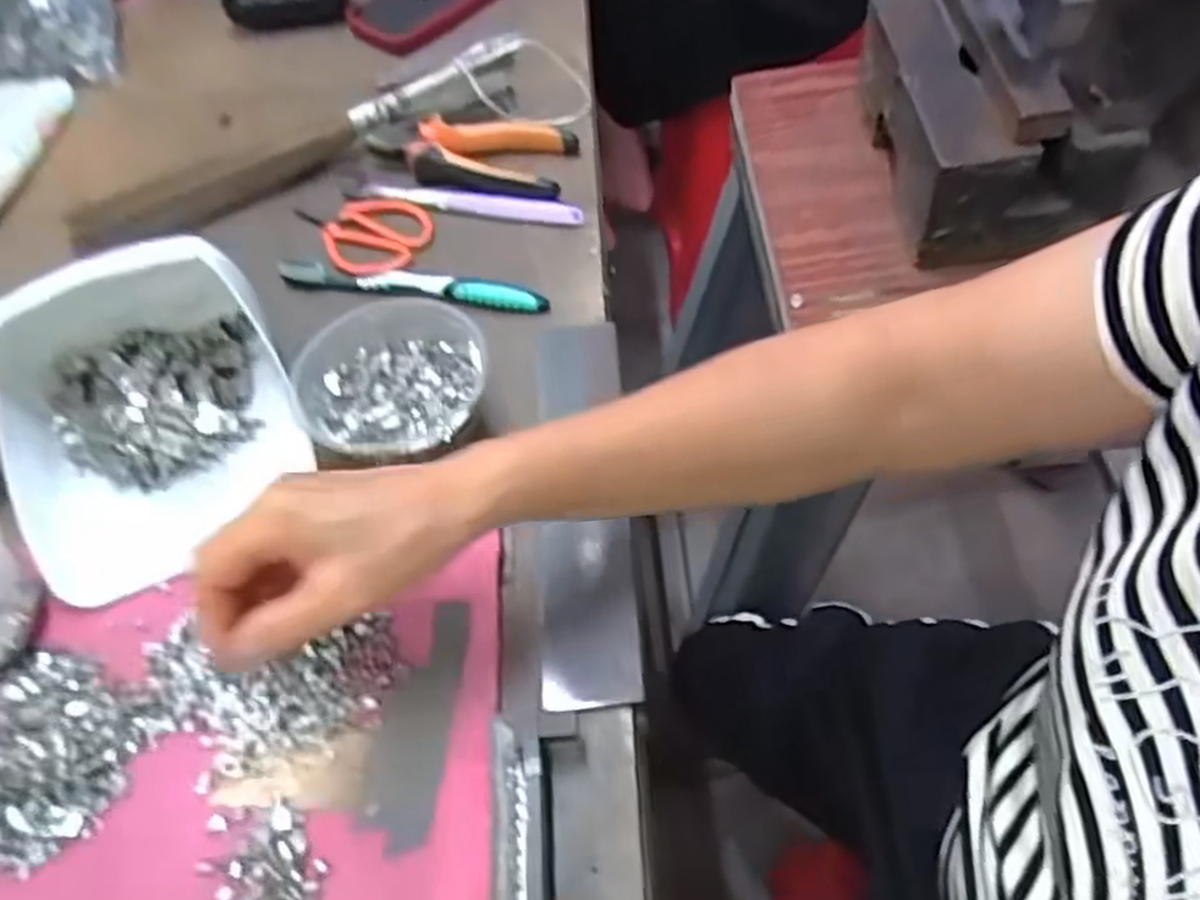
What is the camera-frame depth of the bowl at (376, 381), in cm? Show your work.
Edge pixels: (291, 381), (487, 381)
Physical size parallel to the image plane ≈ 11.2 cm
Size in pixels = 487 - 291 = 196 px
Focal length ≈ 850 px
Distance = focal length × physical size / size in pixels = 850 × 11.2 / 196 = 48.6 cm
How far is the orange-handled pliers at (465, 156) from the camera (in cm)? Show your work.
Edge pixels: (373, 133), (571, 157)
Physical size parallel to the image plane ≈ 14.5 cm
Size in pixels = √((571 - 373)² + (157 - 133)²) = 199 px
Distance = focal length × physical size / size in pixels = 850 × 14.5 / 199 = 61.9 cm
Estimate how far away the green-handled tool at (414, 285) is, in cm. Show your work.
Edge pixels: (278, 271), (548, 302)
Physical size parallel to the image plane ≈ 17.8 cm
Size in pixels = √((548 - 278)² + (302 - 271)²) = 272 px
Distance = focal length × physical size / size in pixels = 850 × 17.8 / 272 = 55.6 cm
